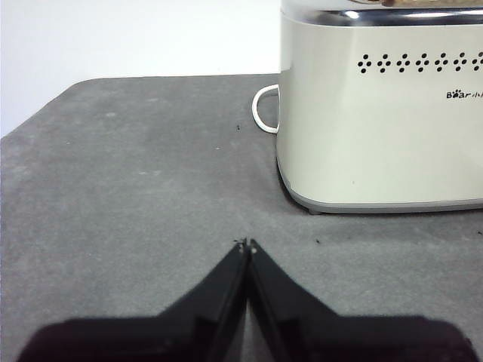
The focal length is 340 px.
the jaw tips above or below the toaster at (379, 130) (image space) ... Below.
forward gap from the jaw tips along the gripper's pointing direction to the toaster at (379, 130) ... 15.6 centimetres.
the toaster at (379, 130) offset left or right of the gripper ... Right: 10.6 centimetres.
